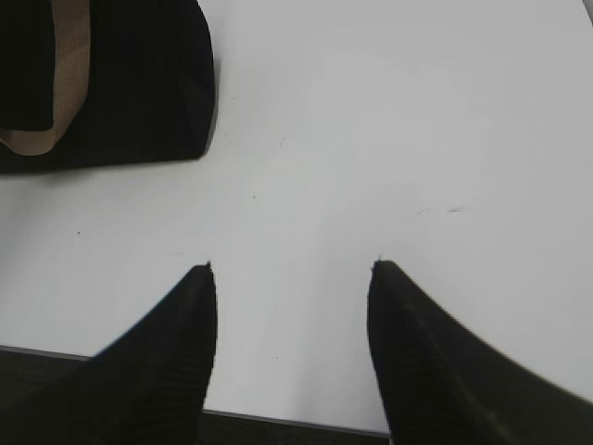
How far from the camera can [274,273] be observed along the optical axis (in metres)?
0.364

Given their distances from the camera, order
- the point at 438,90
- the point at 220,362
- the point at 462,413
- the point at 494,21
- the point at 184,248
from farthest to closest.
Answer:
the point at 494,21 > the point at 438,90 > the point at 184,248 > the point at 220,362 > the point at 462,413

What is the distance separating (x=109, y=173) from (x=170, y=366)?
386 mm

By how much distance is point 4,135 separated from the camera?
37.6 cm

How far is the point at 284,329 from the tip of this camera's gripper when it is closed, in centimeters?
22.8

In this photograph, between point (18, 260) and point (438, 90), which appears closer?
point (18, 260)

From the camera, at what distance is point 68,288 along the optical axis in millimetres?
365

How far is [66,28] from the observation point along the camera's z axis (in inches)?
13.14

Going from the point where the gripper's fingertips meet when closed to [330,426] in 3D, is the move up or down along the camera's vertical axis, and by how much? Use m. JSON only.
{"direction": "down", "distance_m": 0.121}

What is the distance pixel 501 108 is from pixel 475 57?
0.254 ft

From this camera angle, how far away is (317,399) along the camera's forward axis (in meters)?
0.312

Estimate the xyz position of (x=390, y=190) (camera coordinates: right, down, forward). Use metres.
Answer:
(0.082, -0.013, 0.404)

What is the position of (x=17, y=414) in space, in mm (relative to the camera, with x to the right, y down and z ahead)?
(-37, 27, 60)

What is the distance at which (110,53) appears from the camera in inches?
13.80

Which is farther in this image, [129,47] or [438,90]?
[438,90]

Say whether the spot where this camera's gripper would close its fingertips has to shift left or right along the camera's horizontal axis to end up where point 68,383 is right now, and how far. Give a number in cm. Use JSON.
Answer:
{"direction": "left", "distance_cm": 3.3}

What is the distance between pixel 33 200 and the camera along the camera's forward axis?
1.358ft

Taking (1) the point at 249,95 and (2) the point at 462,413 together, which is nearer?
(2) the point at 462,413

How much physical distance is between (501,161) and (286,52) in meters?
0.257

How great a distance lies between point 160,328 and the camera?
8.5cm

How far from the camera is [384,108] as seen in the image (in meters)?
0.460

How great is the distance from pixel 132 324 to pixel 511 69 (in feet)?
1.453

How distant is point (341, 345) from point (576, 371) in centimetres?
16.2

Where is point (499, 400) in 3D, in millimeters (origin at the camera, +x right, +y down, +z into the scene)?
(28, 27, 64)

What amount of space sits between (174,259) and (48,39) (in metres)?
0.189

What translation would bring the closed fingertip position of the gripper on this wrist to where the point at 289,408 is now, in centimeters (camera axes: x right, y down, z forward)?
(-0.5, 11.2, 18.9)

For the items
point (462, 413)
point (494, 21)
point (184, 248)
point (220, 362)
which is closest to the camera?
point (462, 413)
